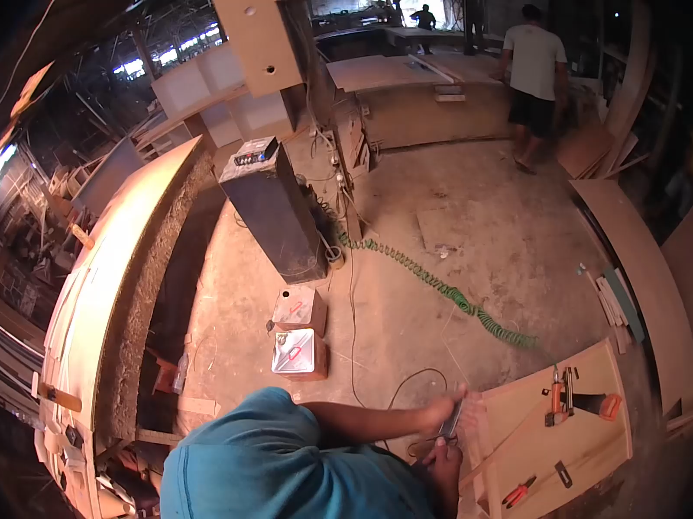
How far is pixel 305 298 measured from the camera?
1.41m

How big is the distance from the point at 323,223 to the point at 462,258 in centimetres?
99.0

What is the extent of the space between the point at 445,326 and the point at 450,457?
1.06m

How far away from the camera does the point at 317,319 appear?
143.1 centimetres

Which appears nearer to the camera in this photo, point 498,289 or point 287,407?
point 287,407

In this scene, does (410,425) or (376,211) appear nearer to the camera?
(410,425)

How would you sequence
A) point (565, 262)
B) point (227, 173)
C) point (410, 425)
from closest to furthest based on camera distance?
point (410, 425), point (227, 173), point (565, 262)

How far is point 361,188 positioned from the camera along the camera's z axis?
2.15 m

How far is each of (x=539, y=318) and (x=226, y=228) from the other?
2469mm

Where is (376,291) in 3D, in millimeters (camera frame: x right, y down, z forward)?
(184, 192, 1603)

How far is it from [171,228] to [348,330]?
4.466 ft

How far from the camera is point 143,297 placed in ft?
3.86

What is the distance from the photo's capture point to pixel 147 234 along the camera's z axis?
49.51 inches

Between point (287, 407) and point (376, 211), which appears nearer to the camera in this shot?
point (287, 407)

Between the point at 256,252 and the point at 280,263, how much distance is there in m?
0.52

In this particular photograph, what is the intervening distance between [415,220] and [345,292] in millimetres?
734

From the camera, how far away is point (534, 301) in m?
1.32

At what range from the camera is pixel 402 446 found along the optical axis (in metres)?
1.02

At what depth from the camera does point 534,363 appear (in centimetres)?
110.8

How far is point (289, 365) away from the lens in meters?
1.19

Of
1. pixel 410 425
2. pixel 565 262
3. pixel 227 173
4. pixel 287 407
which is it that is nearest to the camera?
pixel 287 407

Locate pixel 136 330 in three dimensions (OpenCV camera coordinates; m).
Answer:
(-1.144, 0.376, 1.071)

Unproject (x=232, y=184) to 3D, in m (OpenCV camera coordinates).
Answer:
(-0.519, -0.346, 1.105)
